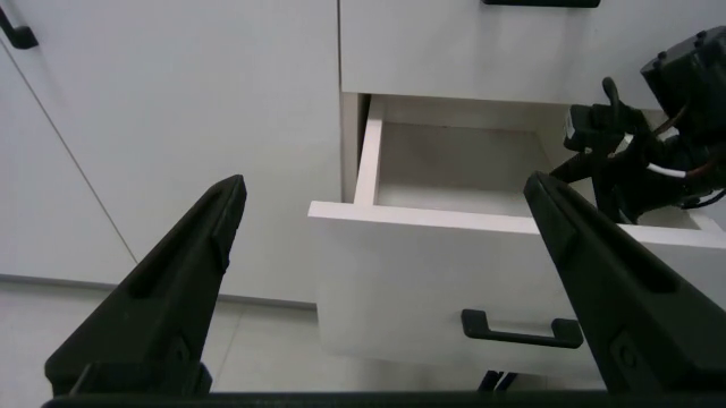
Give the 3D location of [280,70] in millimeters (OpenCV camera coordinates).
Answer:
(-87, -150, 404)

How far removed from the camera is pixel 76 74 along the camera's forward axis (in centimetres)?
43.1

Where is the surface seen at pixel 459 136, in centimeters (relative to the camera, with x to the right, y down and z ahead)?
(17.6, -13.0, 66.5)

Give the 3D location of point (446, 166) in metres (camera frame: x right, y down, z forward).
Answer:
(0.138, -0.070, 0.604)

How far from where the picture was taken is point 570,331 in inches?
12.74

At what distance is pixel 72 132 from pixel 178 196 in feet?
0.495

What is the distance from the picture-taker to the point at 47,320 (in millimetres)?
748

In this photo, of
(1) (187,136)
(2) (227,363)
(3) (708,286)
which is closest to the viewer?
(3) (708,286)

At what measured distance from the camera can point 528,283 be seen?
0.305m

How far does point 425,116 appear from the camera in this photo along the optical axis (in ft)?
2.233

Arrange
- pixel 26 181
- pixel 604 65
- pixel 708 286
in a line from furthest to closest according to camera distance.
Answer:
pixel 26 181, pixel 604 65, pixel 708 286

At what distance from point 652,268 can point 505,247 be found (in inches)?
7.93

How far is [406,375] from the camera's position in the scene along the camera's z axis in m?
0.683

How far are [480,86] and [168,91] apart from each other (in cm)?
35.4

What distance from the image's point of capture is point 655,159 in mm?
309

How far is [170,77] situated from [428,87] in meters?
0.290

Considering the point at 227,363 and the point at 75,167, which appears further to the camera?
the point at 227,363

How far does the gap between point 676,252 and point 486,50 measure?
0.242 m

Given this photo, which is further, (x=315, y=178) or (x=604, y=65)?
(x=315, y=178)

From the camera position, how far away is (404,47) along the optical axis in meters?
0.378

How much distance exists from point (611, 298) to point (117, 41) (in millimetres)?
494

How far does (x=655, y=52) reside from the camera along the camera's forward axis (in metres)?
0.365

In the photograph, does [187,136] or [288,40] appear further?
[187,136]
